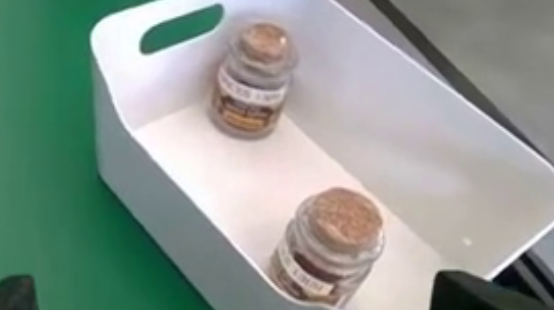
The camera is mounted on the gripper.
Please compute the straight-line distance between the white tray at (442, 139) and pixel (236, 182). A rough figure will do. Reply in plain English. Around 0.11 m.
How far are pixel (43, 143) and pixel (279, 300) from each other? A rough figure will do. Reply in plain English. About 0.17 m, straight-line.
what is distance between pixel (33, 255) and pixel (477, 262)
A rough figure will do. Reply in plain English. ~0.22 m
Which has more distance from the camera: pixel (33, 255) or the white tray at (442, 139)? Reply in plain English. The white tray at (442, 139), I'd say.
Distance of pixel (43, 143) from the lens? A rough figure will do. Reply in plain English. The camera is 0.35 m from pixel (43, 143).
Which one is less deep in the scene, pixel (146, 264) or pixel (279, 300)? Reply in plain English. Pixel (279, 300) sits closer.
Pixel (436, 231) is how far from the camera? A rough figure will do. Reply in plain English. 0.36 m.
